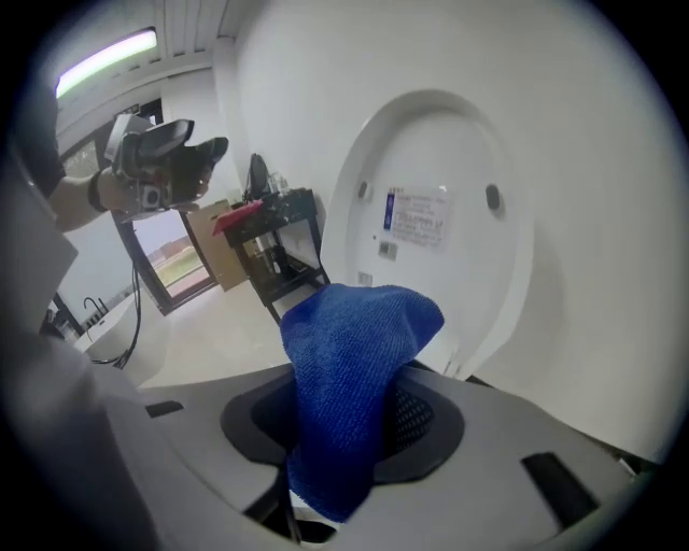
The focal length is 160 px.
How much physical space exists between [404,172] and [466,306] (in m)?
0.32

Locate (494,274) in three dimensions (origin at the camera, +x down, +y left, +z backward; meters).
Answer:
(0.002, -0.282, -0.246)

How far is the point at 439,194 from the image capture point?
276 millimetres

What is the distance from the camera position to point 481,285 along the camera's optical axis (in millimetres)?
271

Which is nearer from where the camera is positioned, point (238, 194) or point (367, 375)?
point (367, 375)

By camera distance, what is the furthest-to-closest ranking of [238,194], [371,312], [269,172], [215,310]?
[215,310]
[269,172]
[238,194]
[371,312]

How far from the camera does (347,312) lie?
94 mm

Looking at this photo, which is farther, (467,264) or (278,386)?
(467,264)

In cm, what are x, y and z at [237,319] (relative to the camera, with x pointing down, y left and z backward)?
(42.5, 102.5, -134.4)

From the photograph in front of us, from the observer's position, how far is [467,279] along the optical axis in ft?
0.95

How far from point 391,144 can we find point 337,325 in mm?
391

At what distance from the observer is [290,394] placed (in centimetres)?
7.1

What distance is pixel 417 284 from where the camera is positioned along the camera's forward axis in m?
0.39

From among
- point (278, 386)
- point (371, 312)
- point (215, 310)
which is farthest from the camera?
point (215, 310)

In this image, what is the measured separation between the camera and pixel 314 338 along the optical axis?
9.0 cm

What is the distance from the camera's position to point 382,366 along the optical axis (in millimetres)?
76

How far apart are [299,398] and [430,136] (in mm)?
414

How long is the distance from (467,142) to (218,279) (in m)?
2.33

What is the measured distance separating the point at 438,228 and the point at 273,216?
0.75m

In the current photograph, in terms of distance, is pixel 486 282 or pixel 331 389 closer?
pixel 331 389

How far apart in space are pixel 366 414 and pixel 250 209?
84.2 centimetres

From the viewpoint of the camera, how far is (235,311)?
1440mm

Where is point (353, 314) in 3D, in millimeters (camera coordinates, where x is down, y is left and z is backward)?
(23, -4, -92)
